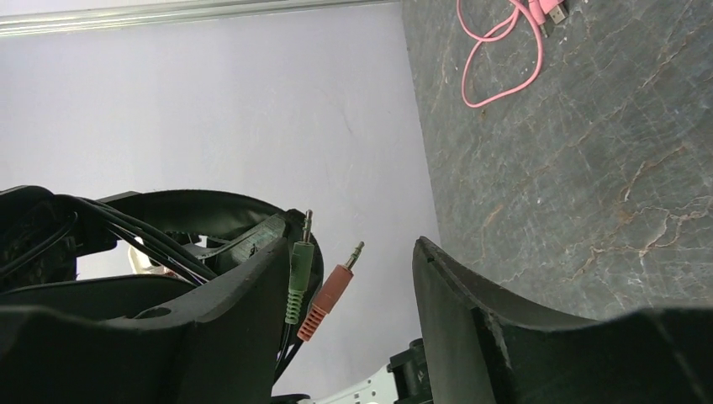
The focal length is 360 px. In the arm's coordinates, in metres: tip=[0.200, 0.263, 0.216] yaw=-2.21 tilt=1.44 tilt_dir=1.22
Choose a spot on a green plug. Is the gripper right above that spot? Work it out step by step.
Green plug: pixel (303, 248)
Spot straight below the gripper: (350, 244)
Error right in the image ≈ -0.002 m
Error up in the image ≈ -0.005 m
Image right, in the arm's axes = (cos(yaw), sin(yaw)) = (cos(-2.21), sin(-2.21)) = (-0.597, -0.803)
Image up, in the arm's axes = (-sin(yaw), cos(yaw)) = (0.803, -0.597)
Move = error right × image right + error up × image up = -0.002 × (-0.597, -0.803) + (-0.005) × (0.803, -0.597) = (-0.003, 0.005) m
Target = tip + move = (0.200, 0.263) + (-0.003, 0.005) = (0.197, 0.268) m
Length of the move = √((-0.003)² + 0.005²) = 0.006 m
Lined up (within 0.02 m)? 0.006 < 0.02, so yes
